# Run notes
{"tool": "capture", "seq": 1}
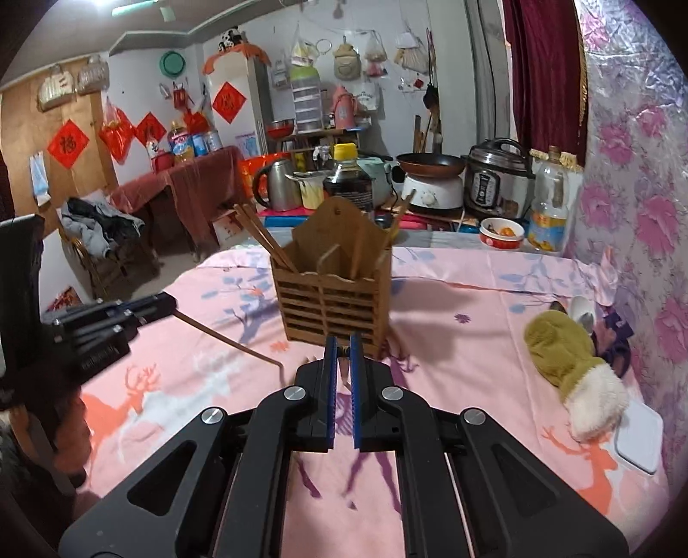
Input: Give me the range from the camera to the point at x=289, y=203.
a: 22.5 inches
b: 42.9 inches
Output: b
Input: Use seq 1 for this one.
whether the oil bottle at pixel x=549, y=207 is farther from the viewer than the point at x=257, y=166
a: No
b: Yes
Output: a
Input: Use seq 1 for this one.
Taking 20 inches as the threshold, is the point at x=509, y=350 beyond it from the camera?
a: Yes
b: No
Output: b
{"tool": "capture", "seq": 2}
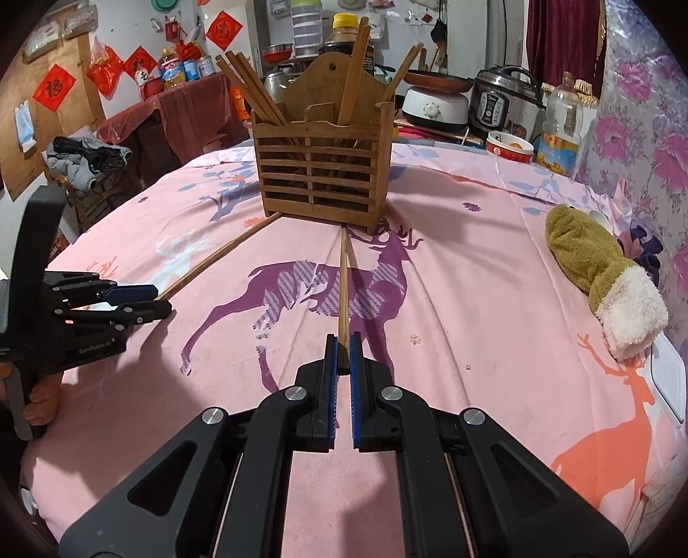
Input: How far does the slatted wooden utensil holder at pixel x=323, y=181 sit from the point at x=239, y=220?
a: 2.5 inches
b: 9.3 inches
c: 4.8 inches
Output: c
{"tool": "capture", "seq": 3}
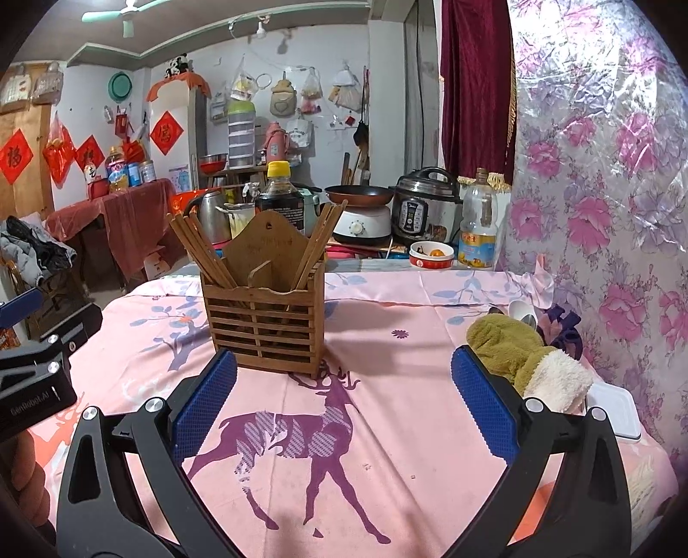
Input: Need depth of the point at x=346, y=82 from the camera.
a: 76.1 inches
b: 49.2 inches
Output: a
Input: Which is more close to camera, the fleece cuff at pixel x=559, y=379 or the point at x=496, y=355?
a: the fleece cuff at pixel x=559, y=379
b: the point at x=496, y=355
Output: a
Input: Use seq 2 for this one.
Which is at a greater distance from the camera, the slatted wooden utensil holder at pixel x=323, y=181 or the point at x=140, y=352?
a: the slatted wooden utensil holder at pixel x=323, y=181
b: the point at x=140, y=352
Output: a
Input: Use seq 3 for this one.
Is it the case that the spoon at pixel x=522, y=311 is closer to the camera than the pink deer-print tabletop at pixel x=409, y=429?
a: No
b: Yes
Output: a
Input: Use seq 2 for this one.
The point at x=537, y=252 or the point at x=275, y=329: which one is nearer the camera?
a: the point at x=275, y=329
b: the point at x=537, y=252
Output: a
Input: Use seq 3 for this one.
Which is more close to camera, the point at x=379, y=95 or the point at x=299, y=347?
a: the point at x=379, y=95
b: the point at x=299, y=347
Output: b
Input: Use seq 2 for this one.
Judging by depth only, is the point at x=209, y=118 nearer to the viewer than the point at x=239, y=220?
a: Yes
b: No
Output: b
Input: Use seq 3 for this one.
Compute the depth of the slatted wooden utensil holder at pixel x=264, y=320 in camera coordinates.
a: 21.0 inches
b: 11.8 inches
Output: b
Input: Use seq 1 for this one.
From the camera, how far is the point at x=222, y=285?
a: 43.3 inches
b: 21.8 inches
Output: b
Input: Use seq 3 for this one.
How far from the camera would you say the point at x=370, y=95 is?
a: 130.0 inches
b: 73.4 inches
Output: b
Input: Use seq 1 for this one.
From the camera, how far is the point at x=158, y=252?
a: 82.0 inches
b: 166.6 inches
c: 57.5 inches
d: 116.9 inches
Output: a
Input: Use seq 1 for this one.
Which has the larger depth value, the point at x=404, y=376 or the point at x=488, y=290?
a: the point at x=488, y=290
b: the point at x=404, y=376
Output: a
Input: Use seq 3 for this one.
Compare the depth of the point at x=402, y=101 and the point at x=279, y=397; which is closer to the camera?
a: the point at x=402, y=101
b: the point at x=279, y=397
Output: b
